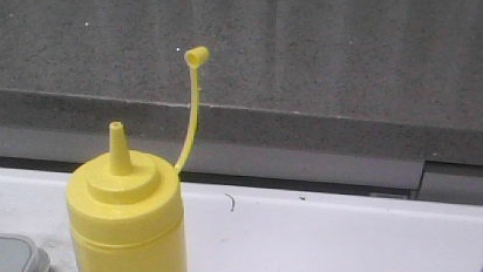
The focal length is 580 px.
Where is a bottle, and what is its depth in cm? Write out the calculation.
Position in the image: (126, 206)
Edges: (69, 215), (182, 221)
Span in pixels = sqrt((182 - 69)^2 + (221 - 215)^2) = 113 px
Real span ≈ 6.0 cm
Depth = focal length * real span / span in pixels = 580 * 6.0 / 113 = 30.8 cm
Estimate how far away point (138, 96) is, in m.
0.529
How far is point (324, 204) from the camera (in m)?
0.568
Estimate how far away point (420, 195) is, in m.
0.586
